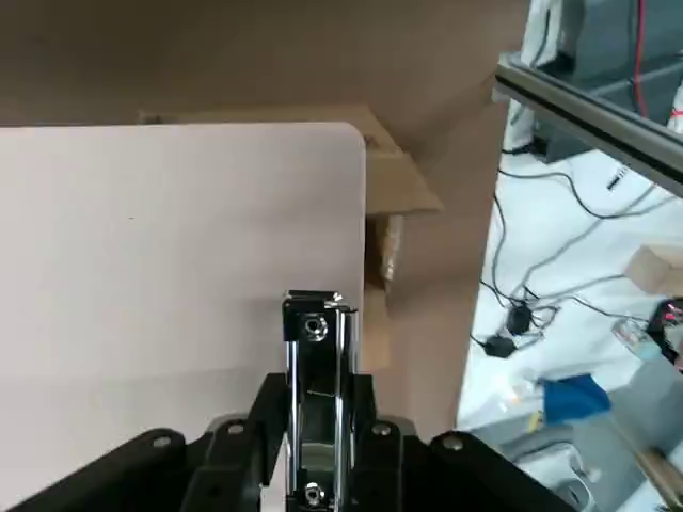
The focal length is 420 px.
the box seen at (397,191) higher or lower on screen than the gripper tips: higher
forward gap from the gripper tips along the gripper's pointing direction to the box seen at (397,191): 30.3 cm
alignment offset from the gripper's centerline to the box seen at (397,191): 6.1 cm right, 8.9 cm up
